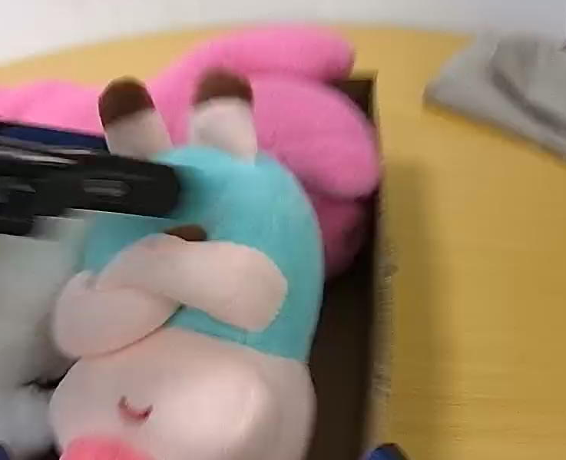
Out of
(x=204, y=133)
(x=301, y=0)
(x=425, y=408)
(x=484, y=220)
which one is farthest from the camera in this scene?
(x=301, y=0)

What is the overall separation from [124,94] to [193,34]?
0.647m

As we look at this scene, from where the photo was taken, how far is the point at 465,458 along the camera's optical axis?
8.08 inches

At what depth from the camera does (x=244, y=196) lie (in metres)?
0.166

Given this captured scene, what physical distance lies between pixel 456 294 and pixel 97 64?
65.3cm

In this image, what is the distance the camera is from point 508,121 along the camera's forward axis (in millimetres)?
449

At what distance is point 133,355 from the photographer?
0.481 ft

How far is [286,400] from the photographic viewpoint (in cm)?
15.1

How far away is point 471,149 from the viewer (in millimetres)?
422

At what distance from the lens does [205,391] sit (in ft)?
0.452

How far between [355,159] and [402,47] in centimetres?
48.0

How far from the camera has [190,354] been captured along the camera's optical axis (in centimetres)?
14.5

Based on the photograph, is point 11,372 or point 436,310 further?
point 436,310

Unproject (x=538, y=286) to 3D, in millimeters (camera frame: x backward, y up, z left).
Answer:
(-291, -30, -178)

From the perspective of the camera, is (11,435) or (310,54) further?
(310,54)

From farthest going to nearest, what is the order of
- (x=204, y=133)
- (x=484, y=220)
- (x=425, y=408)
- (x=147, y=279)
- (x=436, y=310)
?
(x=484, y=220)
(x=436, y=310)
(x=425, y=408)
(x=204, y=133)
(x=147, y=279)

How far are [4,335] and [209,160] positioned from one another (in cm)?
12.1

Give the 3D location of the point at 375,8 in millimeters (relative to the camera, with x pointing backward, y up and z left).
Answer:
(-739, 379, -171)

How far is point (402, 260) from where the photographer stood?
31.2cm

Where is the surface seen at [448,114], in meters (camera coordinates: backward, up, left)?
(-0.477, 0.126, -0.179)

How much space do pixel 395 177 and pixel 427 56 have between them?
32.7 centimetres

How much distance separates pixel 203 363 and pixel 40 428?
11.4 centimetres

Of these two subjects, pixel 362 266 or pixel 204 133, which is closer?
pixel 204 133
